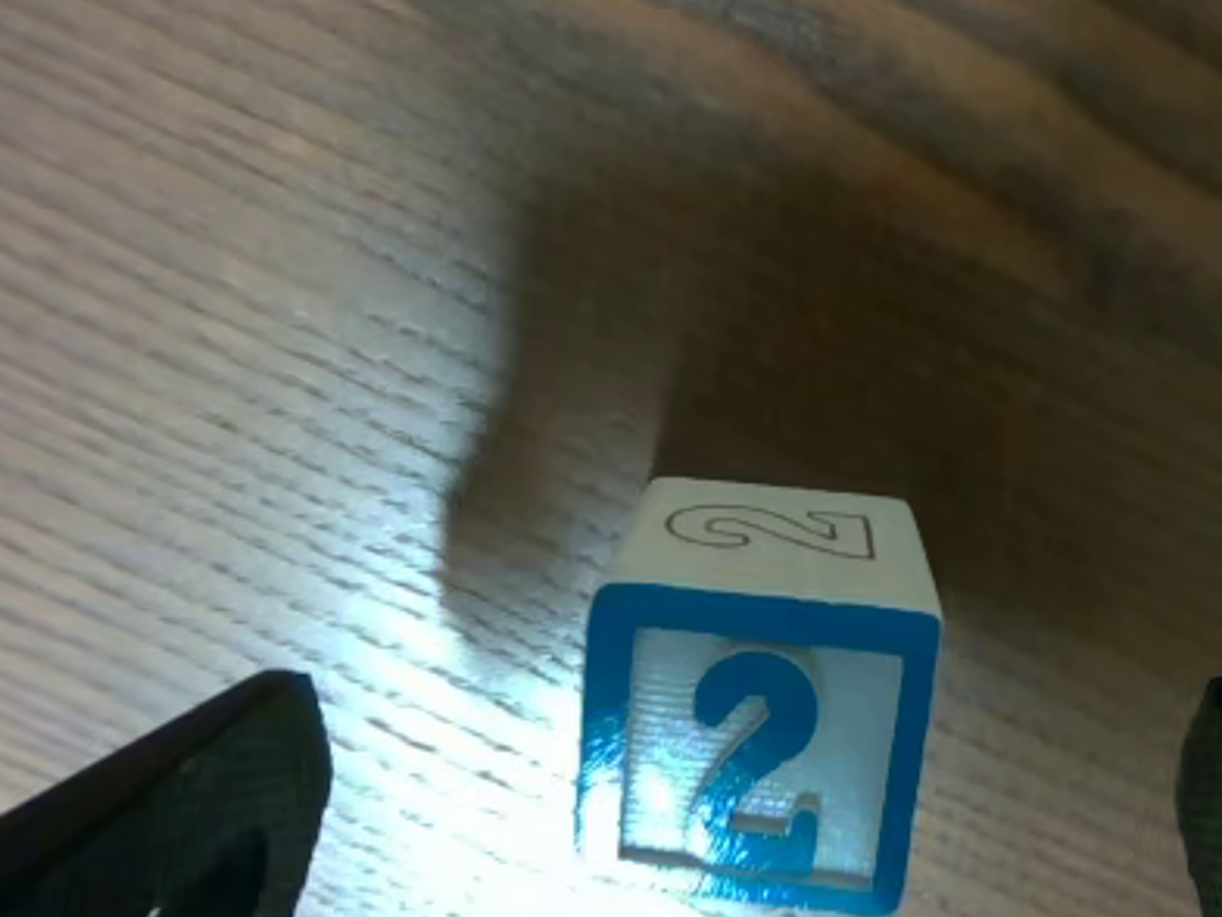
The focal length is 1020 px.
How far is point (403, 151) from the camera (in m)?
0.11
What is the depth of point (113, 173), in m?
0.11
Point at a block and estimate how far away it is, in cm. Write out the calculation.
Location: (768, 616)
Endpoints: (589, 674), (926, 712)
Apparent size = √((926 − 589)² + (712 − 674)²) = 339 px
Actual size ≈ 2.8 cm
Depth = focal length × actual size / apparent size = 1020 × 2.8 / 339 = 8.4 cm
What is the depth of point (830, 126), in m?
0.10
